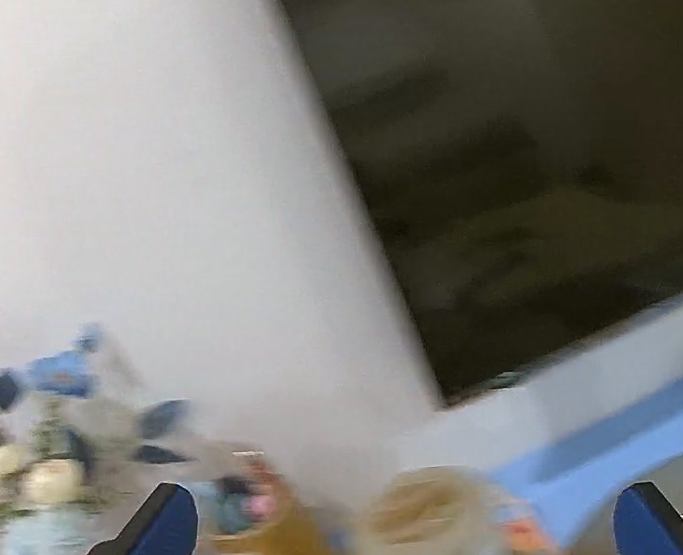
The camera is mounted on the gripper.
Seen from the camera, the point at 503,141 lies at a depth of 13.4 inches.
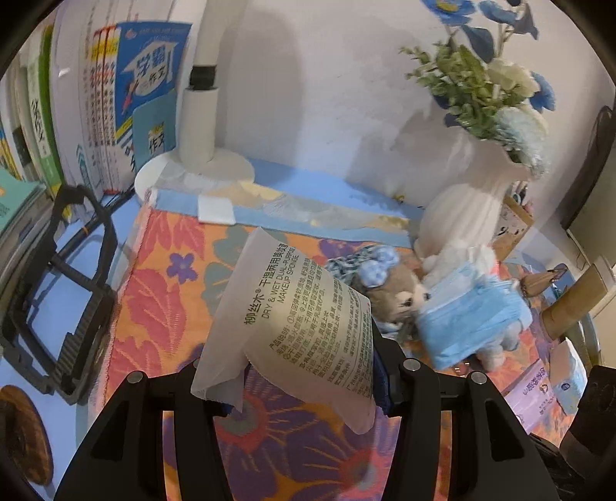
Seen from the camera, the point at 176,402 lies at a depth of 2.2 inches.
